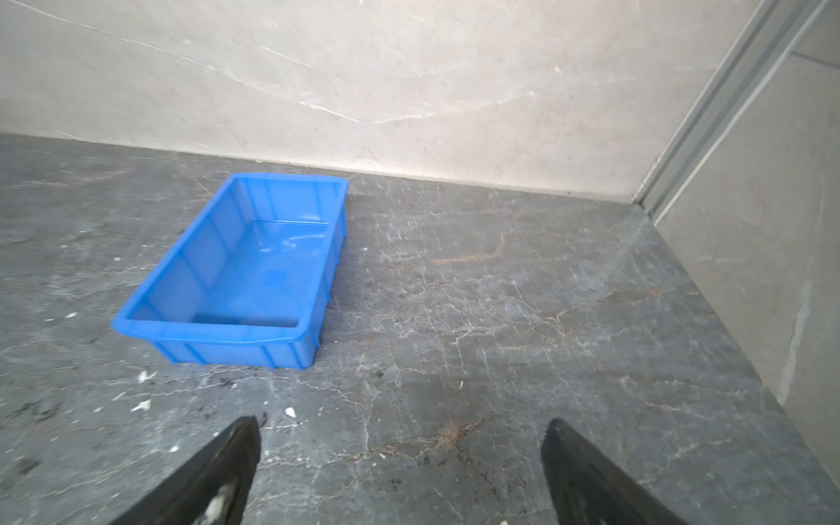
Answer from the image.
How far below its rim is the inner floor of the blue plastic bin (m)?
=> 0.06
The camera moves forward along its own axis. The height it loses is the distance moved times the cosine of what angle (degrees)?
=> 45
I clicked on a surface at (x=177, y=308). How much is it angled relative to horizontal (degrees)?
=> 87
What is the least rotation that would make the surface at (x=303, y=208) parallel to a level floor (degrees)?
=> 87
